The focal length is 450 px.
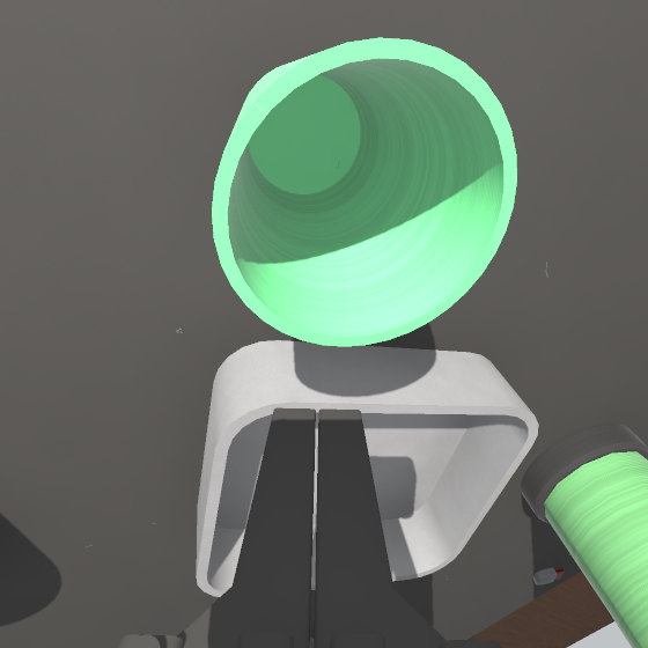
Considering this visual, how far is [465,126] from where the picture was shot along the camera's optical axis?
9.9 cm

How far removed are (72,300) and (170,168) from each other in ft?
0.221

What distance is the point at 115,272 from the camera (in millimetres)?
175

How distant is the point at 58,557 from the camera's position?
26.5 centimetres

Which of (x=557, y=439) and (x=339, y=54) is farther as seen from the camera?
(x=557, y=439)

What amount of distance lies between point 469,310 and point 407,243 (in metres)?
0.109

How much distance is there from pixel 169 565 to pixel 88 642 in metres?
0.107

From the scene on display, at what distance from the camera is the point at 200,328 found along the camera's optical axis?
19.8cm

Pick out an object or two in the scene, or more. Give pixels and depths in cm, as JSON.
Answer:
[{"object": "cup", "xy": [363, 191], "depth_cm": 15.5}, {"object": "tray", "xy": [407, 453], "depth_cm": 27.5}, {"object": "plug", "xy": [547, 575], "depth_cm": 42.2}]

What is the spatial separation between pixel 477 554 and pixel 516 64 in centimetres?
36.8

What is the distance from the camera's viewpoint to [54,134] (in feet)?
0.476

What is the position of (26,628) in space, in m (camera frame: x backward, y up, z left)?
(-0.300, -0.203, 0.199)

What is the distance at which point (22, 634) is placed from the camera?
0.303 meters

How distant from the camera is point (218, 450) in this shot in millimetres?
183

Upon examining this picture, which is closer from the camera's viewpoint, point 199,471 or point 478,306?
point 478,306

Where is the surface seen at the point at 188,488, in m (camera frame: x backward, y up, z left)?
(-0.255, -0.094, 0.077)

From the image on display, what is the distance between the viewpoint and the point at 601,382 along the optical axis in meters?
0.282

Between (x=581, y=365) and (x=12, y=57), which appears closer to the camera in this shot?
(x=12, y=57)
